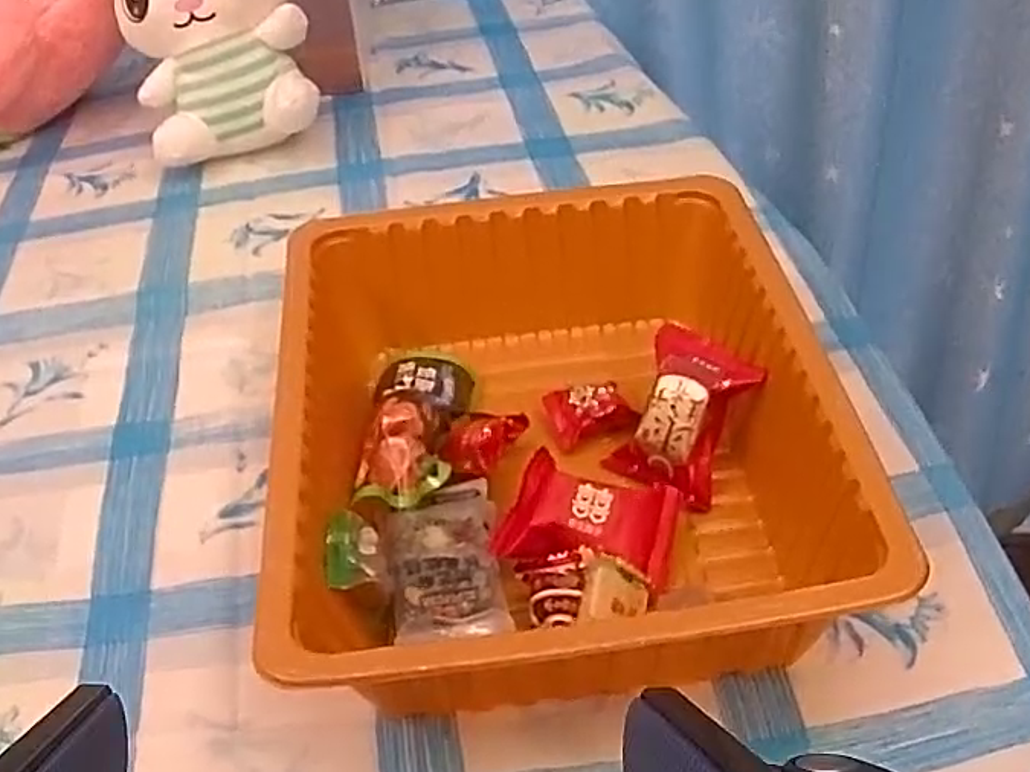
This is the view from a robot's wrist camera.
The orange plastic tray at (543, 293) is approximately 218mm in width.
